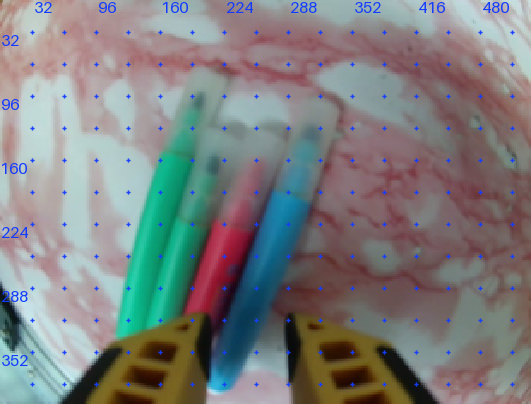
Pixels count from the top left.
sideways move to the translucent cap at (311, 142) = right by 2.1 cm
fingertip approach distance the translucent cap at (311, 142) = 4.2 cm
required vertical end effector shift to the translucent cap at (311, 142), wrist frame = up by 5.4 cm
